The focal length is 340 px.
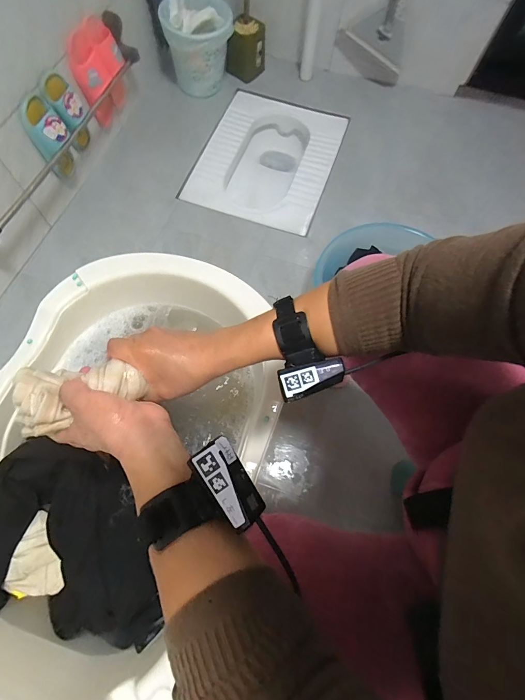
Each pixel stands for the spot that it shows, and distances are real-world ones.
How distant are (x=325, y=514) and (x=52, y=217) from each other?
3.565 feet

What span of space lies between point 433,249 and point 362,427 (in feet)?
2.098

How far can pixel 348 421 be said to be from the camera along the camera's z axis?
0.872 meters

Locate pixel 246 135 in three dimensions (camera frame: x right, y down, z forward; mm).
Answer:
(-60, -797, 1257)

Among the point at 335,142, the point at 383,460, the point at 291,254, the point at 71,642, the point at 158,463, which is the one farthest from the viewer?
the point at 335,142

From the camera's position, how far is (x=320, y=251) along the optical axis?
1.036 meters

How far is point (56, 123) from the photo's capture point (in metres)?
0.850

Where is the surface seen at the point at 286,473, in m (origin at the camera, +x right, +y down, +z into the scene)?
(0.053, 0.278, 0.756)

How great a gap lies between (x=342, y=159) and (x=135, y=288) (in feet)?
2.936

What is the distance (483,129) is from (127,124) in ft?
4.252

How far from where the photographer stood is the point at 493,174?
1.277 meters

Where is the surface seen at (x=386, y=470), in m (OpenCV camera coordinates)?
(0.287, 0.281, 0.791)

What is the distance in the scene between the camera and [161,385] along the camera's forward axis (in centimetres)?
36.7

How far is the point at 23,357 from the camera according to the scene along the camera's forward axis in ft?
2.096

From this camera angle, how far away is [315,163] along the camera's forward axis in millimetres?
1171

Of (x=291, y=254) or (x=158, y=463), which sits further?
(x=291, y=254)

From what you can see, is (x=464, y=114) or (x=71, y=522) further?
(x=464, y=114)

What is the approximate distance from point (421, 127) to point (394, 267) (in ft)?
4.295

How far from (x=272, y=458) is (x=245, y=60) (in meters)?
1.412

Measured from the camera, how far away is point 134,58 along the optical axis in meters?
1.092

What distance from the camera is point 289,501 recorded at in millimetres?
741

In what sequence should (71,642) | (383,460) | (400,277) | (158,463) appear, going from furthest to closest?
1. (383,460)
2. (71,642)
3. (400,277)
4. (158,463)

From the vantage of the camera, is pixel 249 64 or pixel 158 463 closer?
pixel 158 463
